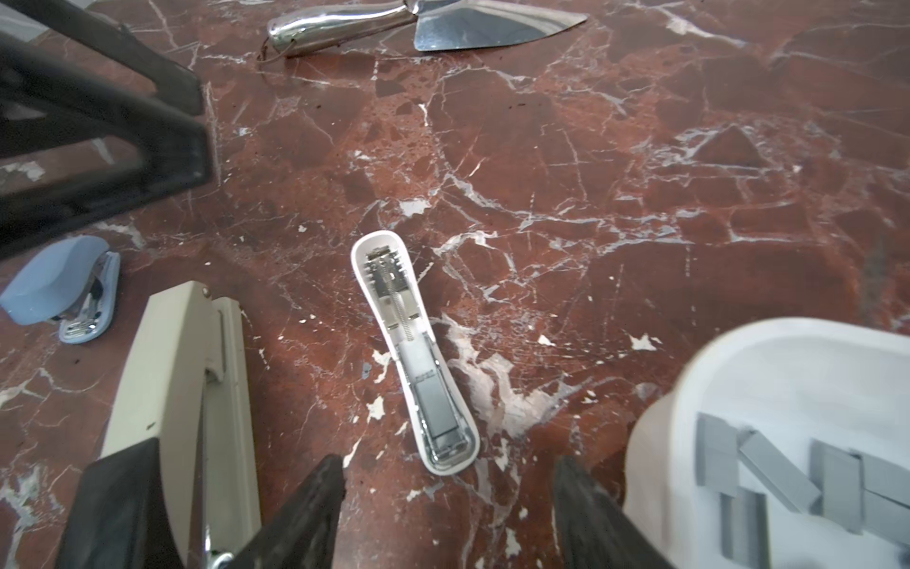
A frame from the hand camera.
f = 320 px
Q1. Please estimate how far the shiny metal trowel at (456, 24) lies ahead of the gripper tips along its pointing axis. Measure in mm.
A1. 295 mm

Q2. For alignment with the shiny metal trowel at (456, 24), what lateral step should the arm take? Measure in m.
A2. 0.016 m to the right

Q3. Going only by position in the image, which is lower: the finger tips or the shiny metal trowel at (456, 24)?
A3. the finger tips

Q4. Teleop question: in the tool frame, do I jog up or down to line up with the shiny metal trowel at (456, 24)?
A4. up

